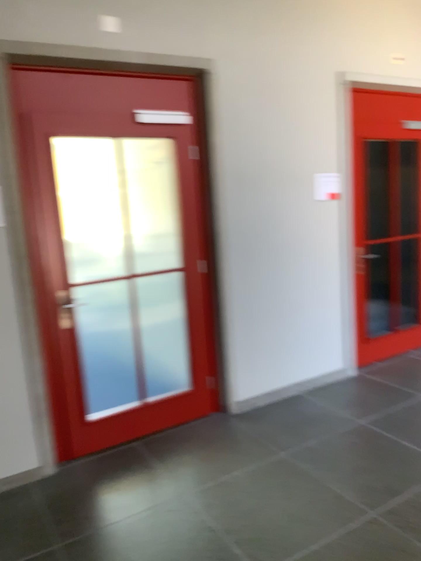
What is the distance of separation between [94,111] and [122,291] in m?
1.12

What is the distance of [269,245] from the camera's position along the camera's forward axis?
11.6 feet

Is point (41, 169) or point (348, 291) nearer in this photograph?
point (41, 169)

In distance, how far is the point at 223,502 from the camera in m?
2.46

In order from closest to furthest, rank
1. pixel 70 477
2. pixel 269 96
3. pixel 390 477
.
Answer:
pixel 390 477 < pixel 70 477 < pixel 269 96

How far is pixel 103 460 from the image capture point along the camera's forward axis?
9.63ft

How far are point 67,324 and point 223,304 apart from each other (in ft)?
3.53

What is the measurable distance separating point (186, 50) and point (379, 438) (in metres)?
2.76

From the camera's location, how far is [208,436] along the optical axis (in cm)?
315

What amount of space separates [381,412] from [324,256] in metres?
1.25

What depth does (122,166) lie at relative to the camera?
297cm

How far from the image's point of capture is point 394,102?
4082mm

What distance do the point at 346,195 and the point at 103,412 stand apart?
98.5 inches

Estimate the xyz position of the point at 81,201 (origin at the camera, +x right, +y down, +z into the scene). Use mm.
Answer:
(-777, -441, 2863)

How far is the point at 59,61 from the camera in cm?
267

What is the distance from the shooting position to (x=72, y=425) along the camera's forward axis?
2969 mm

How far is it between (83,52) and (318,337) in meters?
2.67

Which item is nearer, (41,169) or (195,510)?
(195,510)

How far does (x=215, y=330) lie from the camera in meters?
3.42

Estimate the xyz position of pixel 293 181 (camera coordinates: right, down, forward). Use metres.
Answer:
(0.64, -0.70, 3.58)

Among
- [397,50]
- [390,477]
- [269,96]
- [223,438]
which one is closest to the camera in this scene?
[390,477]

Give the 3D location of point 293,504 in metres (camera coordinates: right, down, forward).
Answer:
(0.43, 1.17, 2.41)

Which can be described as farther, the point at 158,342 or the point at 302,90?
the point at 302,90
